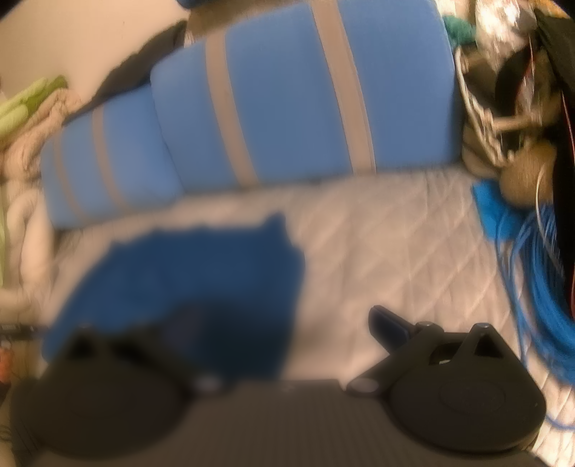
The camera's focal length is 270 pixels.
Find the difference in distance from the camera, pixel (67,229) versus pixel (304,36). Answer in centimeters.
37.7
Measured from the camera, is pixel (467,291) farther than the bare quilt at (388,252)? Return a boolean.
false
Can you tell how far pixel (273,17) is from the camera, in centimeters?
33.7
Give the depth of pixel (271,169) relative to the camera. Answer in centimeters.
48.7
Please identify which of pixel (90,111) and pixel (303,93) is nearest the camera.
pixel (303,93)
